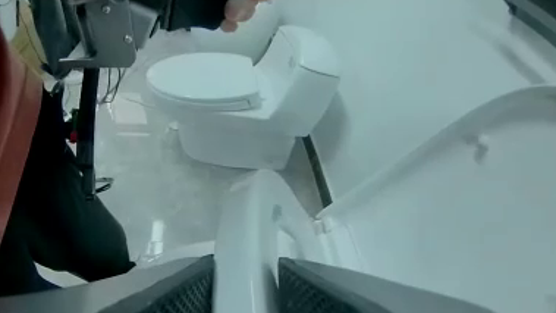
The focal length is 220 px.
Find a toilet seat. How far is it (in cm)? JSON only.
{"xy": [195, 80], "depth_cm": 75.4}
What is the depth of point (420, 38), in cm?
51.0
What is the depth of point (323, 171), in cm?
107.1
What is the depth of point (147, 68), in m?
1.513
